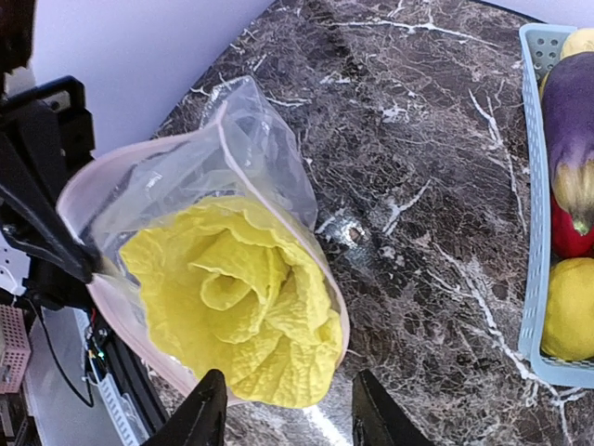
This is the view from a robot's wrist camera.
Q: distance from the surface at (377, 68) to the surface at (72, 90)? Report lengths in inches. Digits only.
A: 14
Q: Could you estimate how far the surface at (449, 376) is from the camera? Report lengths in inches. Digits only.
A: 9
Q: Checking: how far is the surface at (72, 90) from my camera right now? Report lengths in inches. Digits only.
A: 5
Q: In this image, which is closer: the surface at (179, 62) or the surface at (426, 399)?
A: surface at (426, 399)
